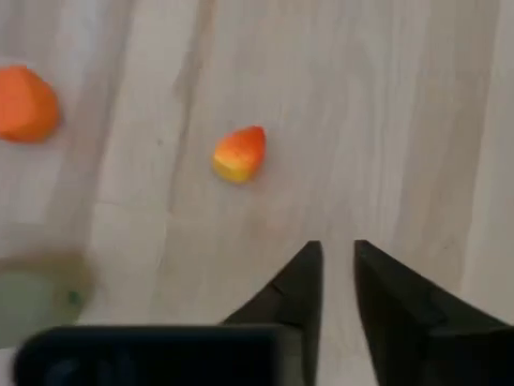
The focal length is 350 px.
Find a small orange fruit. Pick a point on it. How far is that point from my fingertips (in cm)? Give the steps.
Where the fingertips would meet: pixel (336, 252), depth ≈ 10.9 cm
Small orange fruit: pixel (12, 98), depth ≈ 18.4 cm
Forward = object depth - fingertip depth = 18.4 - 10.9 = 7.5 cm
Right of the fingertips ≈ -16.8 cm
Down from the fingertips ≈ -7.0 cm
Straight-line distance = √(forward² + right² + down²) = √(7.5² + (-16.8)² + (-7.0)²) = 19.7 cm
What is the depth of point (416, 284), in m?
0.07
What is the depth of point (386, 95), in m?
0.22
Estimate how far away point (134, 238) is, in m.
0.21
